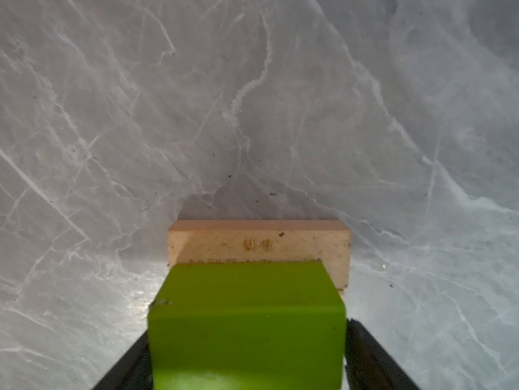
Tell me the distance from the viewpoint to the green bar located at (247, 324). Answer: 78 mm
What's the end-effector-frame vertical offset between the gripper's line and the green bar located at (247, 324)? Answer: up by 18 mm
